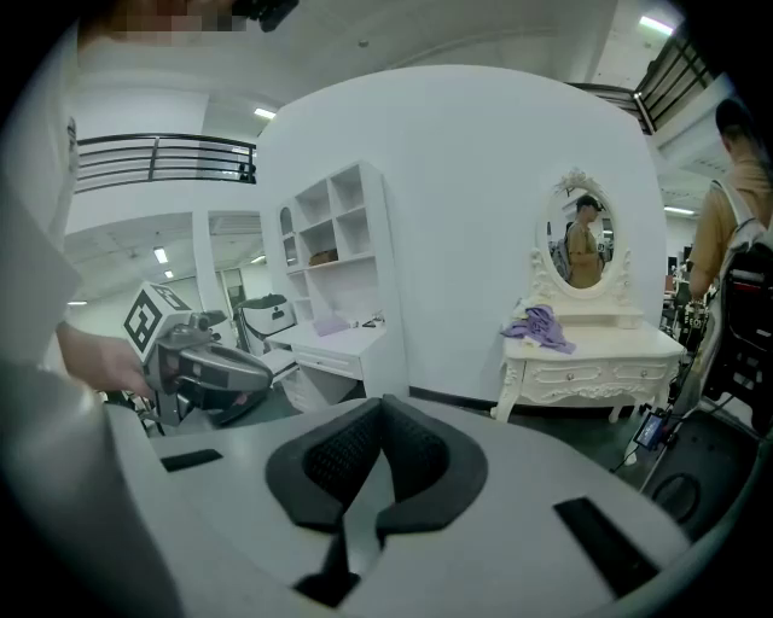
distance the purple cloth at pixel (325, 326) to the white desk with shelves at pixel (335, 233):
694 millimetres.
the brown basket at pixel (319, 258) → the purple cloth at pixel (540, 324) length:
1506 millimetres.
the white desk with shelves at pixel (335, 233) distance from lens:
1236 millimetres.
